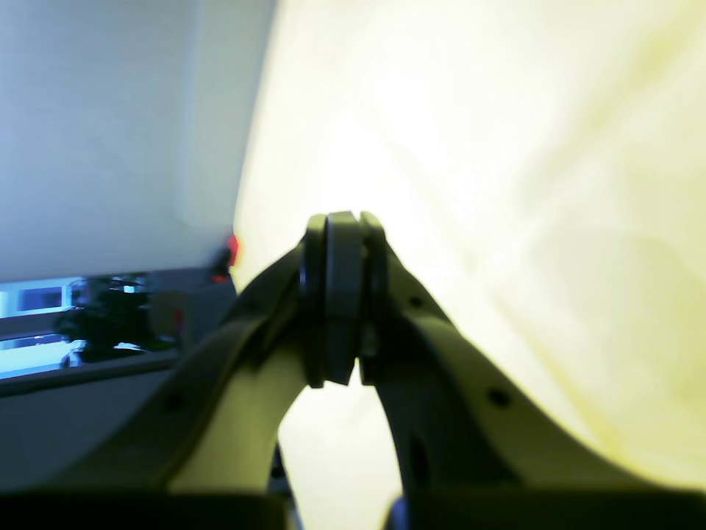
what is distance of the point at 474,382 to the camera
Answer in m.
0.068 m.
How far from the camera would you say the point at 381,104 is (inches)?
12.7 in.
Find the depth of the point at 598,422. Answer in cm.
19.6 cm.
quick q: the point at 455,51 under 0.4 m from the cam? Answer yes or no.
Yes.
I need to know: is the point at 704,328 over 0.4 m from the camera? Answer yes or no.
No.
